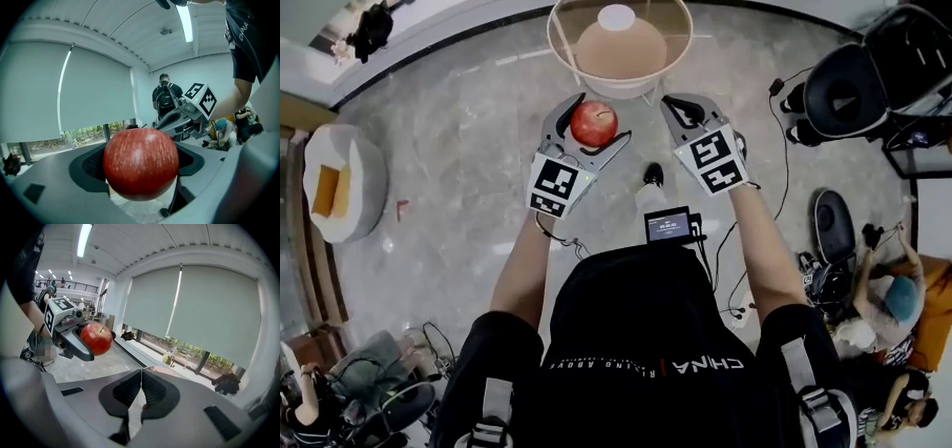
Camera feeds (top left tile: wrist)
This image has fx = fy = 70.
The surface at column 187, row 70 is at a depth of 2.00 m.
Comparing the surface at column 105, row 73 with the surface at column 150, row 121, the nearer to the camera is the surface at column 105, row 73.
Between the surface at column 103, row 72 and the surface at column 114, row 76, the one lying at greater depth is the surface at column 114, row 76.
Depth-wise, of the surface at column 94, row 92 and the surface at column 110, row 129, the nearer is the surface at column 94, row 92.
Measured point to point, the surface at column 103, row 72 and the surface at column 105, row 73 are 0.05 m apart.
